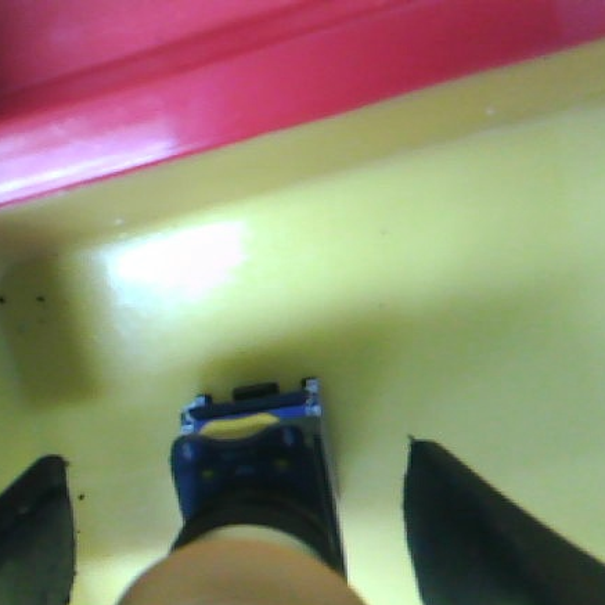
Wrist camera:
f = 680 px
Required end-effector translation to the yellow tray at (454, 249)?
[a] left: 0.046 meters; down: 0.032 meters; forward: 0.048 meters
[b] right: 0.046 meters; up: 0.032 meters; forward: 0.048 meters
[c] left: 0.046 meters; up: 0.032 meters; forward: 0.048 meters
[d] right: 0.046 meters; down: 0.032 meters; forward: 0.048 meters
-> b
